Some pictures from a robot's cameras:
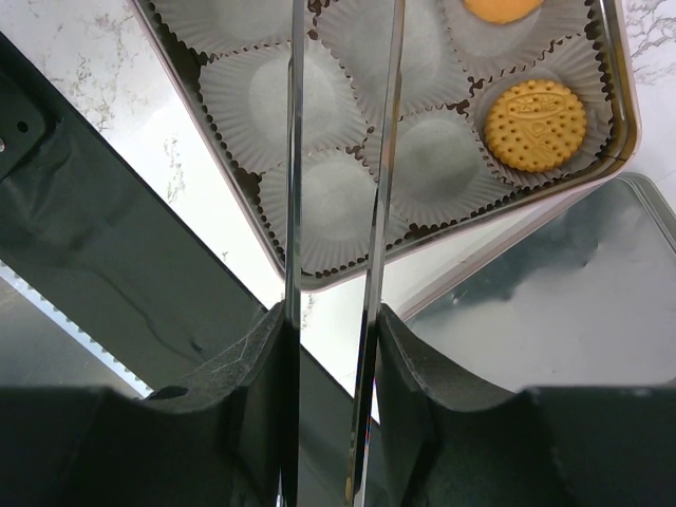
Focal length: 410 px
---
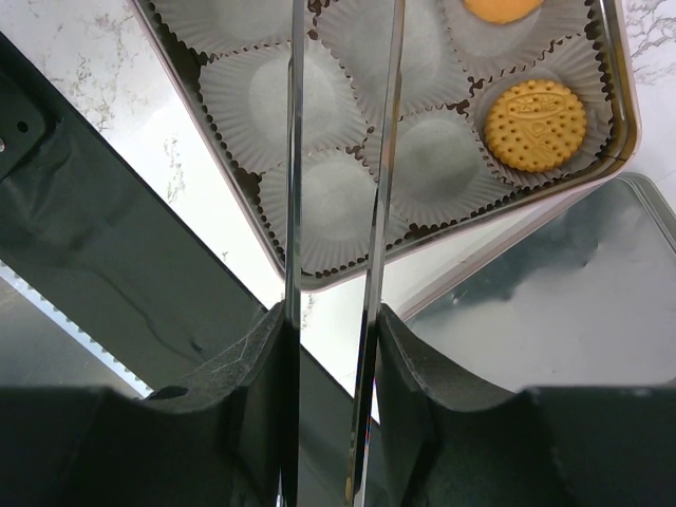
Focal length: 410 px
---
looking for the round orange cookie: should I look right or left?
Right

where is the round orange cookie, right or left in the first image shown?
Right

